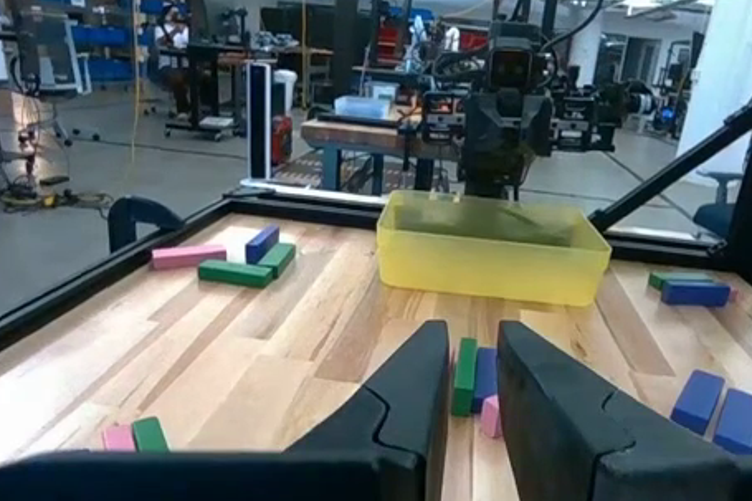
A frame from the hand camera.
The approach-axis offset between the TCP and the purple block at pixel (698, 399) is 25.1 cm.
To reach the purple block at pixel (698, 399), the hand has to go right.
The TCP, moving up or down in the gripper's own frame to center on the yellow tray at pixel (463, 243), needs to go 12.4 cm down.
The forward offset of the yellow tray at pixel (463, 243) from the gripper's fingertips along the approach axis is 43.1 cm.
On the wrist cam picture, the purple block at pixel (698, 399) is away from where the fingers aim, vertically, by 18.9 cm down.
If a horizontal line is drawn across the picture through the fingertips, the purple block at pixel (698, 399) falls below it.
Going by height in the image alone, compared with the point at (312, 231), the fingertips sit lower.
